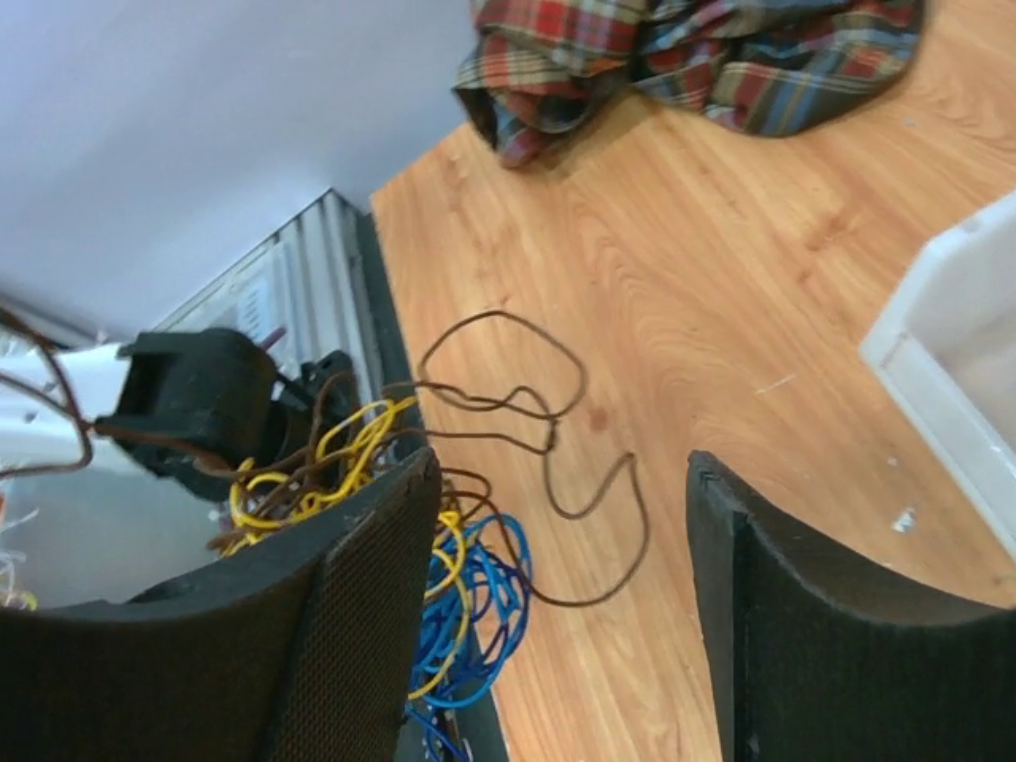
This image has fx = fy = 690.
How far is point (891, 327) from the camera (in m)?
0.29
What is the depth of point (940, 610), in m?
0.06
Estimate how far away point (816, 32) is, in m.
0.43
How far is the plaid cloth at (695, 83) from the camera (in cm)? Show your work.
True size ≈ 28.0 cm
Edge pixels: (456, 83), (889, 83)
Apparent size = 889 - 456 = 433 px
Distance from the camera = focal length × true size / apparent size = 690 × 28.0 / 433 = 44.6 cm
